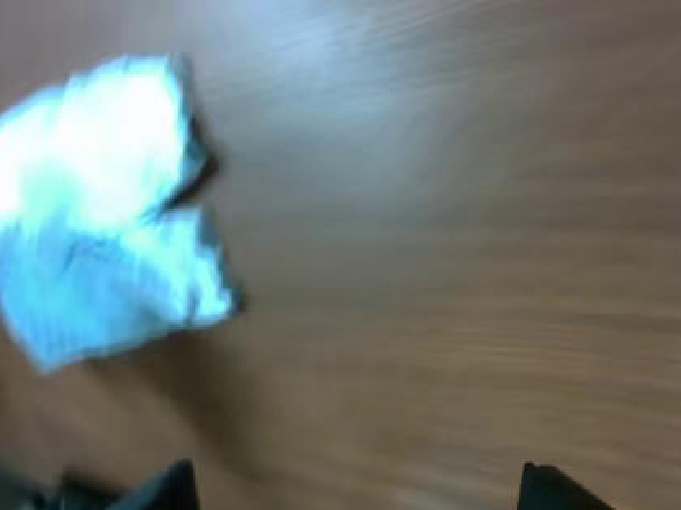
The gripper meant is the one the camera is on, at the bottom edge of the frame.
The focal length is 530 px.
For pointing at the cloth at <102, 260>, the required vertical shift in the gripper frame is down.
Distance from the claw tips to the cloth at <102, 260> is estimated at 35 centimetres.
